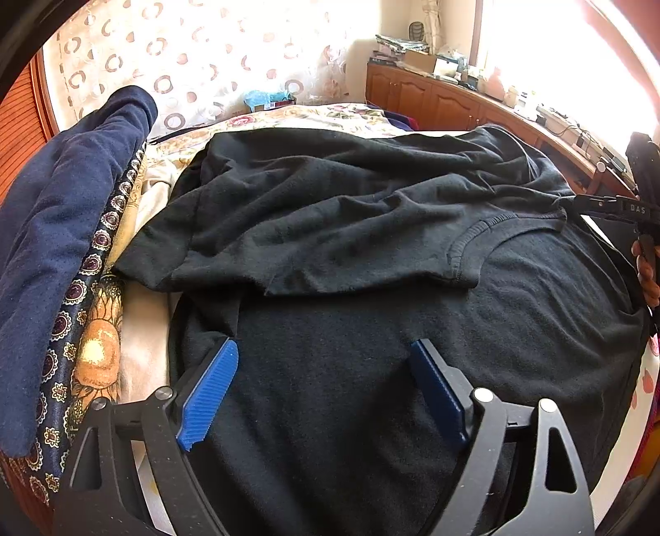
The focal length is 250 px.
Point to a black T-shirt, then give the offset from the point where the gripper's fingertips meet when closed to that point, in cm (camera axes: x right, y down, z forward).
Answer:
(371,230), offset (2.6, -6.0, 0.4)

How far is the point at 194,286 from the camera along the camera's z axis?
111 millimetres

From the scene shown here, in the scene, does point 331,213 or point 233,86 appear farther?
point 233,86

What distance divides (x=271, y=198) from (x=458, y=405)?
14.1cm

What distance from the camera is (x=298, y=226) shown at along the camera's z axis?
134 millimetres

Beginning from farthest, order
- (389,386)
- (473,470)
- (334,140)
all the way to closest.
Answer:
(334,140), (389,386), (473,470)

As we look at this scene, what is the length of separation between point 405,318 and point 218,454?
103 mm

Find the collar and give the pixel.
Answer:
(470, 243)

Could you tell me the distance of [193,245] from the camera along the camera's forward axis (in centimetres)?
12.5

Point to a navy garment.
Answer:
(62, 230)

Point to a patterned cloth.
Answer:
[83,297]

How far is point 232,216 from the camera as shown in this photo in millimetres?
138

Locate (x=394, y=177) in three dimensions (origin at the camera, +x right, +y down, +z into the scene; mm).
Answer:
(54, -77, 180)

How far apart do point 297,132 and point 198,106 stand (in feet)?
5.960

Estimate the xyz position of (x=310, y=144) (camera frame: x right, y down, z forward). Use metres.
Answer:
(-0.010, -0.105, 0.181)

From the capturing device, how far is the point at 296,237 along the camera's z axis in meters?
0.130

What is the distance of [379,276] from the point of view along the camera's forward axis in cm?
12.4

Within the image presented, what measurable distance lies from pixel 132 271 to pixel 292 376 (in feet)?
0.316

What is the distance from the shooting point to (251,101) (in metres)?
1.406

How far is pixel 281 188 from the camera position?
15.0 centimetres

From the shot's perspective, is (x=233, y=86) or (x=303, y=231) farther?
(x=233, y=86)
